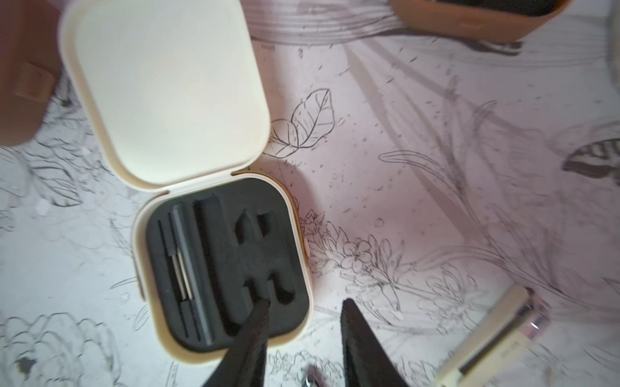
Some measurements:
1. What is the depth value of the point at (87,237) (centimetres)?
16.1 centimeters
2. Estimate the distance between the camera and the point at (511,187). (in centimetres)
14.7 centimeters
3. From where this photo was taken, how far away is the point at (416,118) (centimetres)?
14.9 centimeters
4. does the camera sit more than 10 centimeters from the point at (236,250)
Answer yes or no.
yes
